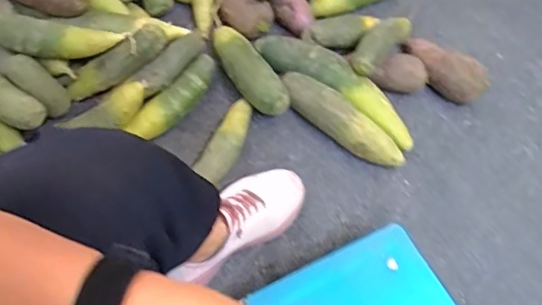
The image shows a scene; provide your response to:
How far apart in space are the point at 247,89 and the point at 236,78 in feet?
0.122

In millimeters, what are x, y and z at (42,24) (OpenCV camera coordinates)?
(-346, -193, 750)

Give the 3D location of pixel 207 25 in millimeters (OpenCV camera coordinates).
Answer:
(-116, -229, 917)

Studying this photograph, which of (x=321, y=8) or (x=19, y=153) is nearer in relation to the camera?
(x=19, y=153)

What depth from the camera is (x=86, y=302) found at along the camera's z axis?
0.715 ft

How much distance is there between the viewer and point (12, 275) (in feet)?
0.718

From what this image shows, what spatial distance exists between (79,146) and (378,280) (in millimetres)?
440

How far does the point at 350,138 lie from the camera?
0.796 meters

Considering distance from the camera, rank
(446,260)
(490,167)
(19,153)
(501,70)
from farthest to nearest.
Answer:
(501,70) > (490,167) > (446,260) > (19,153)

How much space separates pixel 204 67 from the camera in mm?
842

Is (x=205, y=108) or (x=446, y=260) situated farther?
(x=205, y=108)

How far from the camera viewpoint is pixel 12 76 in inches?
29.87

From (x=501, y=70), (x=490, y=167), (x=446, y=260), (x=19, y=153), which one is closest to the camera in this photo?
(x=19, y=153)

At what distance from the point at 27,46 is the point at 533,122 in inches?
31.90

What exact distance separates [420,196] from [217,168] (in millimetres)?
307

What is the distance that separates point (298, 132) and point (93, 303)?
0.622 m

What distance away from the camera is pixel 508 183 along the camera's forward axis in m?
0.837

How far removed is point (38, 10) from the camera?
2.520 ft

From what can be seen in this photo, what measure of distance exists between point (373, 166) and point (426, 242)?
0.132 meters

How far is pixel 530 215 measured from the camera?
0.811 m

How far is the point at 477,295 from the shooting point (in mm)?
740

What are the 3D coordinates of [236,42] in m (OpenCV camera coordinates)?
(-0.060, -0.185, 0.854)
